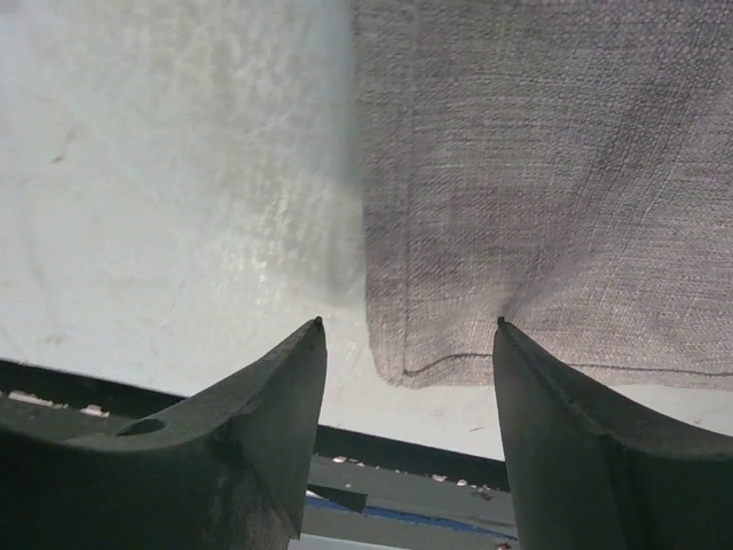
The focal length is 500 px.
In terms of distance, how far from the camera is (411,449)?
0.782ft

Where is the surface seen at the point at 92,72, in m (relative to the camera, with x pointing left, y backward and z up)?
(0.058, -0.111, 0.043)

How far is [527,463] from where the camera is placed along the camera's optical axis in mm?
105

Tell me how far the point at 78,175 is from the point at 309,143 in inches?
2.44

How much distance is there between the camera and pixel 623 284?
13.8 centimetres

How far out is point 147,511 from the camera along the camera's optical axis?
56mm

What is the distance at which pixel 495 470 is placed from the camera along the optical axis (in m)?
0.250

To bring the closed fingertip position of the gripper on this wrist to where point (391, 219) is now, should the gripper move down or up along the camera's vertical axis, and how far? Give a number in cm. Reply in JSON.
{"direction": "up", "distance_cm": 3.1}

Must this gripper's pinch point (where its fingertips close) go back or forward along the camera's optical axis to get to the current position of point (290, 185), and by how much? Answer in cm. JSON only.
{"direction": "back", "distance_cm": 2.2}

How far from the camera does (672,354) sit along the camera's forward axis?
157mm

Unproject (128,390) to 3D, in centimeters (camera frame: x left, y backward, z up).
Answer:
(10.0, -21.8, -4.9)

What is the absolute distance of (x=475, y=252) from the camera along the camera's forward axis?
134 mm

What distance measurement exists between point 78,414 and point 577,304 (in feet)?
0.711

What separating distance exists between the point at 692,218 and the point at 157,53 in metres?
0.130

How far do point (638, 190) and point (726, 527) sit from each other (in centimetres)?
9.0

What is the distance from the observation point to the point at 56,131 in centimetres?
12.3

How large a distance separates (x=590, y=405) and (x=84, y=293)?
15.7 centimetres

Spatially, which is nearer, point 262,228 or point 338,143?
point 338,143

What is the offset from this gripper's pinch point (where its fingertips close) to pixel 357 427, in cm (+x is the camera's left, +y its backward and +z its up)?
(1.6, -7.5, -5.2)

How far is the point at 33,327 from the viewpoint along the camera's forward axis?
0.186 meters

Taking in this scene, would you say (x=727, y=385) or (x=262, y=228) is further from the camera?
(x=727, y=385)

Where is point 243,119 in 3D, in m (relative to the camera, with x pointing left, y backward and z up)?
(0.028, -0.115, 0.035)

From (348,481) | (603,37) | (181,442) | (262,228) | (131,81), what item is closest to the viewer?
(181,442)

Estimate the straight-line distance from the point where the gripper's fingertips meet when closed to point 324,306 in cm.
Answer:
3.0

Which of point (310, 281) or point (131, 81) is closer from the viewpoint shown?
point (131, 81)

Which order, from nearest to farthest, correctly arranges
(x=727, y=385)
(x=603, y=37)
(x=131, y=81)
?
(x=603, y=37)
(x=131, y=81)
(x=727, y=385)

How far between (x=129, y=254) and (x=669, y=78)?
0.147 meters
